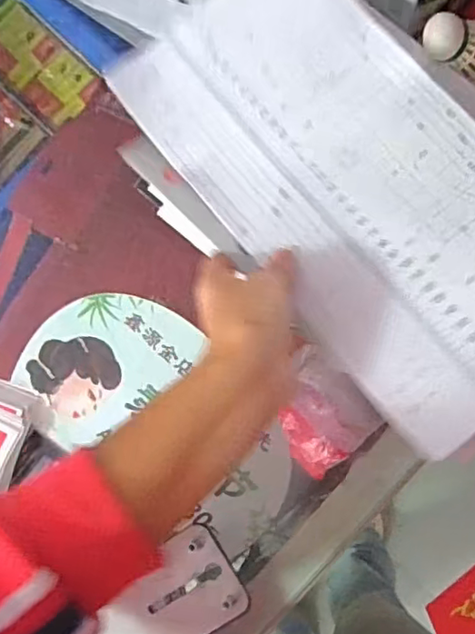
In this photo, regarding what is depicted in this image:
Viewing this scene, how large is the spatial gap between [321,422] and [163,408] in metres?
0.275

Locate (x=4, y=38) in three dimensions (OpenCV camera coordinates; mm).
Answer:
(-268, -315, 794)

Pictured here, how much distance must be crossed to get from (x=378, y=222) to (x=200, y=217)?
0.371 ft

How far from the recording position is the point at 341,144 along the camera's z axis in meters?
0.395

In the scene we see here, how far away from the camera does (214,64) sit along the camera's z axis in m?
0.423

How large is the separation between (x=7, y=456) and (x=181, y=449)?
0.194 m

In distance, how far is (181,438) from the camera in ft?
0.905

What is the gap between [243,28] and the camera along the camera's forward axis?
16.72 inches

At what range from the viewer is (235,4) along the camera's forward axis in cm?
43.0

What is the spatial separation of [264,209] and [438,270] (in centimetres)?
11.5

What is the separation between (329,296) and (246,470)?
135mm

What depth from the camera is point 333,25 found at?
414mm

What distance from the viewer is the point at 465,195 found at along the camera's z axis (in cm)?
36.7

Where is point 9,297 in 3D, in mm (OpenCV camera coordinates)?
(-220, -13, 608)

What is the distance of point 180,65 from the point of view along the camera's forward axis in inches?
16.78

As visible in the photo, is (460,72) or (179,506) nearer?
(179,506)

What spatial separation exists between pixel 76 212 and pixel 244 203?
0.254 m

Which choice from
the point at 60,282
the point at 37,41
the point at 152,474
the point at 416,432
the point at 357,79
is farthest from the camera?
the point at 37,41

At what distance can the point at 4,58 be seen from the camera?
78.9 centimetres

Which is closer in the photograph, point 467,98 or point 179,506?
point 179,506

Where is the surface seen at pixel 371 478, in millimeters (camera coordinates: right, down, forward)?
(94, 113, 391)

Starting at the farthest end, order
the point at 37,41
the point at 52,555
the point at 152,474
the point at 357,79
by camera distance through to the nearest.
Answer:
the point at 37,41 → the point at 357,79 → the point at 152,474 → the point at 52,555

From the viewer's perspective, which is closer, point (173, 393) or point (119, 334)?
point (173, 393)
